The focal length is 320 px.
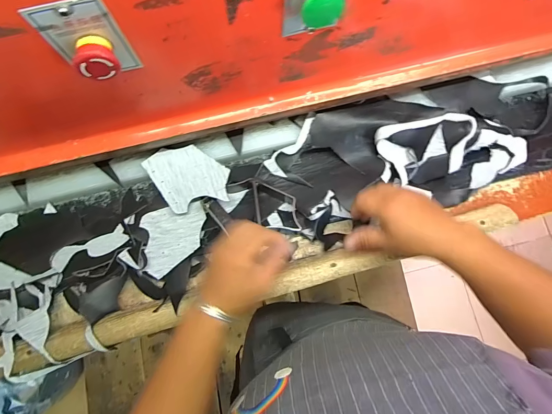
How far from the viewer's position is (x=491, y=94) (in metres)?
0.55

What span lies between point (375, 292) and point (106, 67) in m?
1.33

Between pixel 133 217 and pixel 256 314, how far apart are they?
388mm

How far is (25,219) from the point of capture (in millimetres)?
500

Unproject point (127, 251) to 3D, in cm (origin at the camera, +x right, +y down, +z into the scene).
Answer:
(-22.2, 6.7, 47.7)

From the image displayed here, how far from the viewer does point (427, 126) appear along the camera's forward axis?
496 millimetres

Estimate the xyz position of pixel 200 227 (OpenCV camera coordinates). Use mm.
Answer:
(-116, 31, 491)

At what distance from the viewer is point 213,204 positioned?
49.6cm

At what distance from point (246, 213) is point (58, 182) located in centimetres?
29.6

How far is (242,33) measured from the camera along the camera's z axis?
32.8 centimetres

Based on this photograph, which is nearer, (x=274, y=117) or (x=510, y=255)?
(x=510, y=255)

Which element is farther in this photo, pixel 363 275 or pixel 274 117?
pixel 363 275

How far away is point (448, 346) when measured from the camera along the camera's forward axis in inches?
10.47

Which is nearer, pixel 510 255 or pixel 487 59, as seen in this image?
pixel 510 255

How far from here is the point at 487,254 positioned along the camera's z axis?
1.134 feet

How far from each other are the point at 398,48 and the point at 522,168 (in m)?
0.30

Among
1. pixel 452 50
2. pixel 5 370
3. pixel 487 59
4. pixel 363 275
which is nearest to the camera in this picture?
pixel 5 370

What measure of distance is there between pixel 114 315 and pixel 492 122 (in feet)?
2.24

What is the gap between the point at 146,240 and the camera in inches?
19.18

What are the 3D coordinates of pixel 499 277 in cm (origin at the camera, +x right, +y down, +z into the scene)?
(24.1, 7.6, 34.3)

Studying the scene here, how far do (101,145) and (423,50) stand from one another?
561 mm

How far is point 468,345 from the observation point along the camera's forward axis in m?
0.27

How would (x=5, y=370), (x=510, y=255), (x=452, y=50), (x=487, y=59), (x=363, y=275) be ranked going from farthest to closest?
1. (x=363, y=275)
2. (x=452, y=50)
3. (x=487, y=59)
4. (x=5, y=370)
5. (x=510, y=255)
